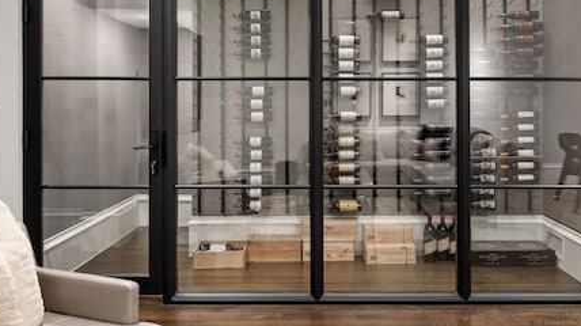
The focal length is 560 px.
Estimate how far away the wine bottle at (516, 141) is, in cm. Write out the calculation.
Edges: (500, 144), (537, 140)
True size ~ 23.4 cm
Apparent size = sqrt((537 - 500)**2 + (144 - 140)**2) = 37 px
Distance = focal length * true size / apparent size = 560 * 23.4 / 37 = 354.2 cm
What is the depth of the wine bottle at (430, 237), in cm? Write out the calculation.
Edges: (430, 214), (430, 258)
True size ~ 26.5 cm
Apparent size = 258 - 214 = 44 px
Distance = focal length * true size / apparent size = 560 * 26.5 / 44 = 337.3 cm
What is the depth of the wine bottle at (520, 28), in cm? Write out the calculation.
Edges: (498, 28), (543, 26)
True size ~ 27.3 cm
Apparent size = sqrt((543 - 498)**2 + (28 - 26)**2) = 45 px
Distance = focal length * true size / apparent size = 560 * 27.3 / 45 = 339.7 cm
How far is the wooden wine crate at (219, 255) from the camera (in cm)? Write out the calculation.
Edges: (192, 255), (247, 255)
True size ~ 33.7 cm
Apparent size = 247 - 192 = 55 px
Distance = focal length * true size / apparent size = 560 * 33.7 / 55 = 343.1 cm
